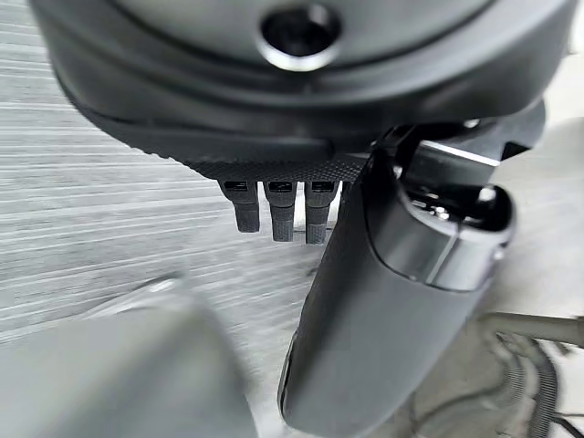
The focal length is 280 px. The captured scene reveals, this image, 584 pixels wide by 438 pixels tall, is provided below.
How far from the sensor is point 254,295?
0.717 m

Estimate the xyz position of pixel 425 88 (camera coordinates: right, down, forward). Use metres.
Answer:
(0.020, -0.024, 0.047)

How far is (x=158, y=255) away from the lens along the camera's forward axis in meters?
0.610

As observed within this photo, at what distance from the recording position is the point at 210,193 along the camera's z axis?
2.219 ft

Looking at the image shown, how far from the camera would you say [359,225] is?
2.73 inches

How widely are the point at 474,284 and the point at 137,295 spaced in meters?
0.665

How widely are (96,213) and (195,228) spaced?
19.2 cm

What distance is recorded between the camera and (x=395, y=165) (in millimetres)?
67

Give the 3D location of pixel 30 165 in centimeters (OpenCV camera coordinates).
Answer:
(-51.8, -12.1, 51.5)

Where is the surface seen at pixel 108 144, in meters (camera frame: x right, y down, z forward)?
(-0.414, -0.179, 0.580)

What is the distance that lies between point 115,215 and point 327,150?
2.146 feet

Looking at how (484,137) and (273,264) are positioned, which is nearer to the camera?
(484,137)

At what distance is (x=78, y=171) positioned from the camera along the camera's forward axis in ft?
1.811

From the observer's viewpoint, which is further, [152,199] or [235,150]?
[152,199]

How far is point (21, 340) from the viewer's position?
488mm

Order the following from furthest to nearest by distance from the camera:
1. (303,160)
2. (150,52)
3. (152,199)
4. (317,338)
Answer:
(152,199) → (317,338) → (303,160) → (150,52)

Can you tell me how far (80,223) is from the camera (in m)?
0.548

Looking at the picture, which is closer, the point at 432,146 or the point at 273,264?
the point at 432,146

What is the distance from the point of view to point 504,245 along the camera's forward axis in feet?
0.201

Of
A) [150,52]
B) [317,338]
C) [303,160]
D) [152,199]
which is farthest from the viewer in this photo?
[152,199]

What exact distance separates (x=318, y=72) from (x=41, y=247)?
68.5 cm

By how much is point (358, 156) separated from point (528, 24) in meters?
0.039

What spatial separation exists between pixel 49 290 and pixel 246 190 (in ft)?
1.996
